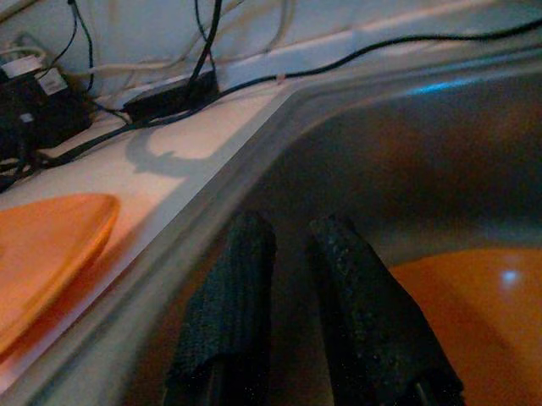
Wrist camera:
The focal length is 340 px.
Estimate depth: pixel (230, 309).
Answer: 6.3 cm.
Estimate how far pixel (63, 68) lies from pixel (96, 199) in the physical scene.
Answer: 45.3 cm.
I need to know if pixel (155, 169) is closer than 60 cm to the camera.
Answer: Yep.
